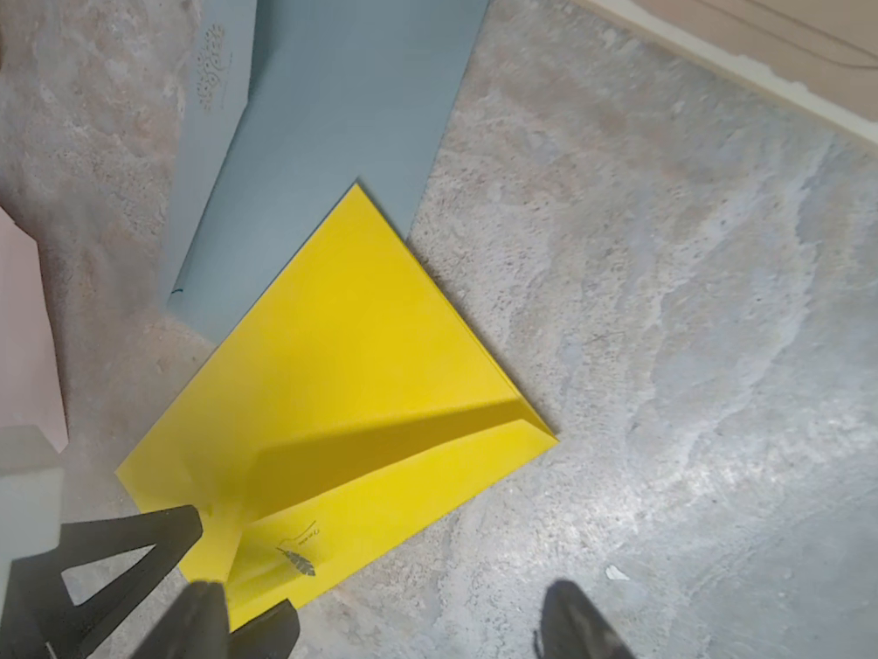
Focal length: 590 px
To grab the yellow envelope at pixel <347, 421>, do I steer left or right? left
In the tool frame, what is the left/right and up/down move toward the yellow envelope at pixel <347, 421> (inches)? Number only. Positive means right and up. (-0.5, -2.9)
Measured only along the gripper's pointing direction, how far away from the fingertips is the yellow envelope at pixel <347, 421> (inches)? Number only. 5.1
